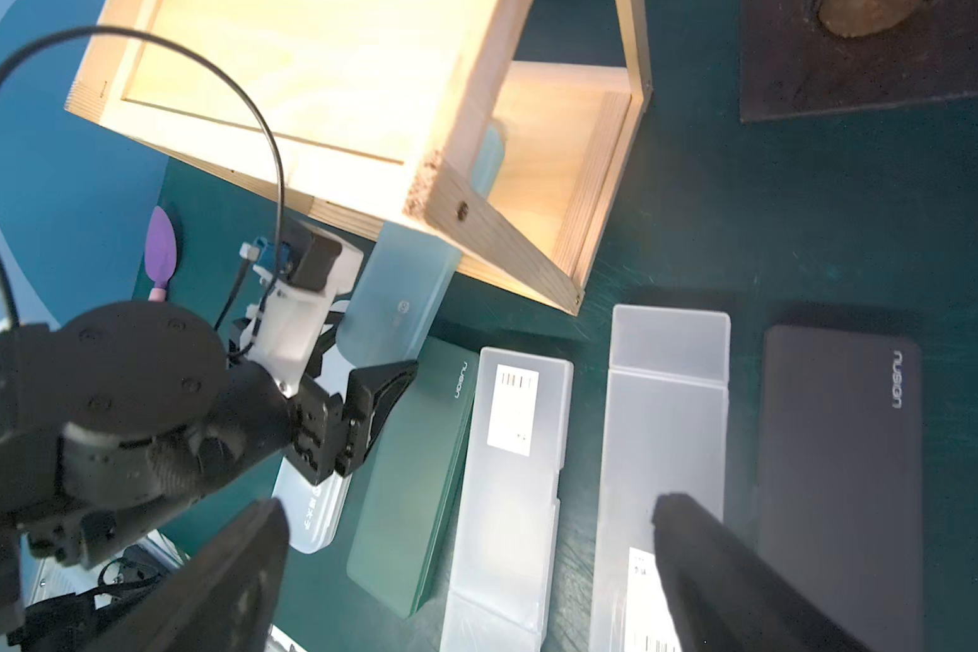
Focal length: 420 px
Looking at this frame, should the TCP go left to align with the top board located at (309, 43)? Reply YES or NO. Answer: YES
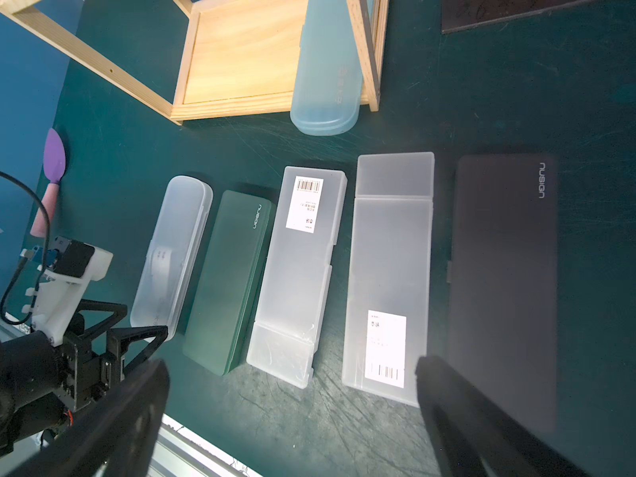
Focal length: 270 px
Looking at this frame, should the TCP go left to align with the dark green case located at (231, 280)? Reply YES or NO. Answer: YES
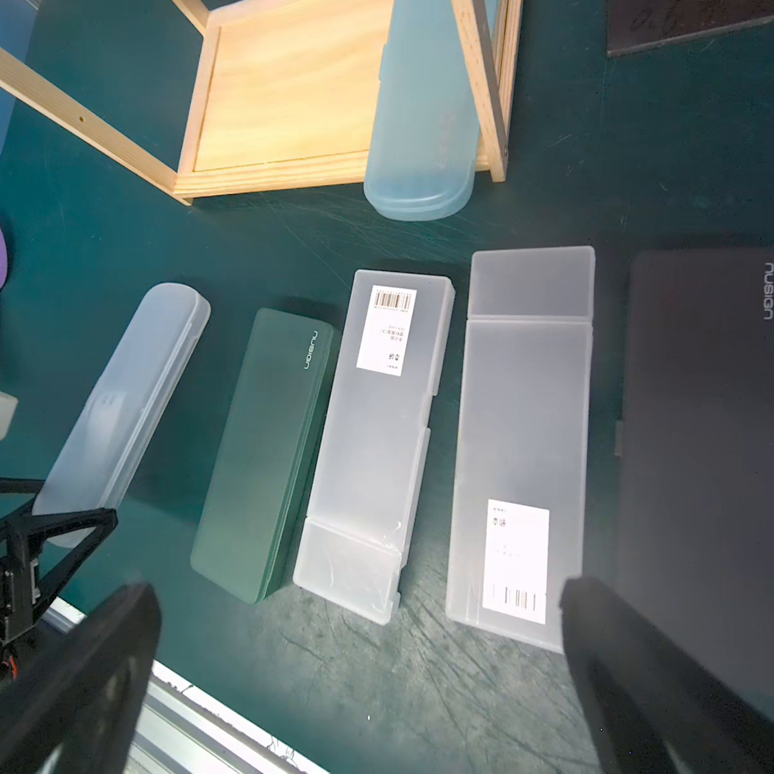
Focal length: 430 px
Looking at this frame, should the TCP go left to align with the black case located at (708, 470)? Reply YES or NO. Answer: NO
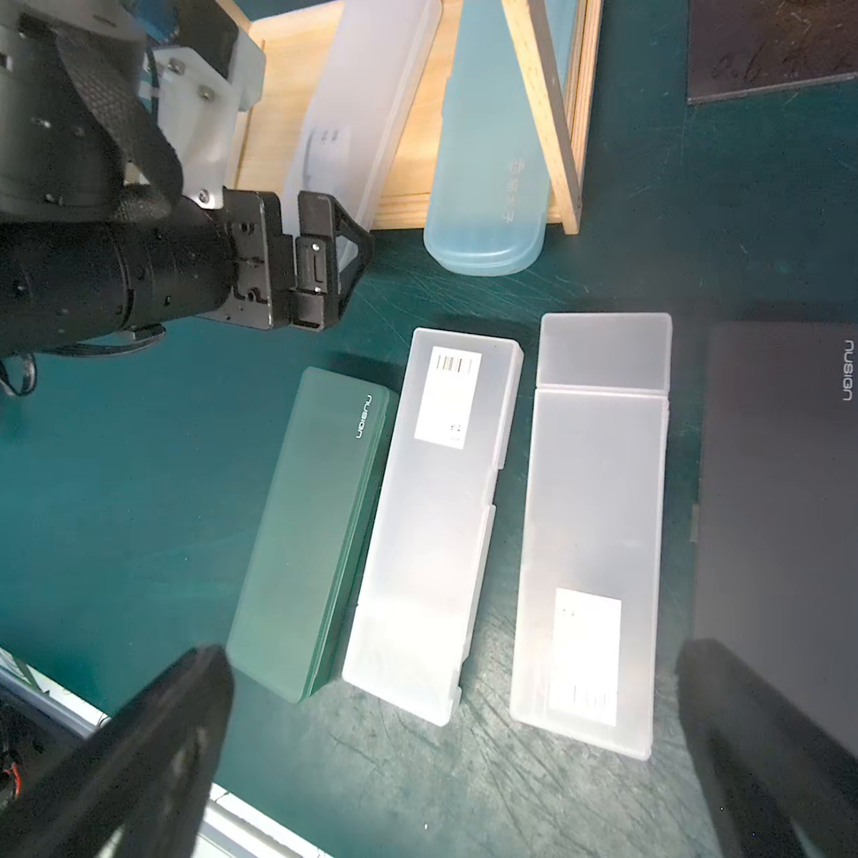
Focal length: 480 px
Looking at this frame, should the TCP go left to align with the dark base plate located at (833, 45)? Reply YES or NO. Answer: NO
